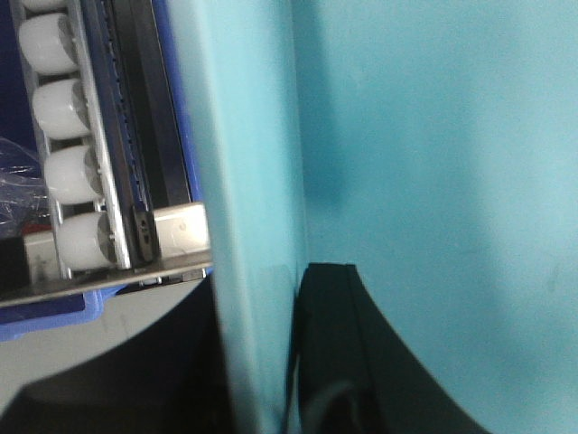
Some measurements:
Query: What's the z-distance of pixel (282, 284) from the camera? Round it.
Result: 9 centimetres
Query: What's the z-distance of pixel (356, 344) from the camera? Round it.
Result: 8 centimetres
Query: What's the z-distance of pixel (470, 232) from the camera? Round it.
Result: 15 centimetres
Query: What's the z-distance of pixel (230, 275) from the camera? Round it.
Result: 7 centimetres
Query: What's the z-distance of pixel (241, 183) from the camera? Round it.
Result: 7 centimetres
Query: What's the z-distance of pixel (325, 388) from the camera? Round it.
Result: 7 centimetres
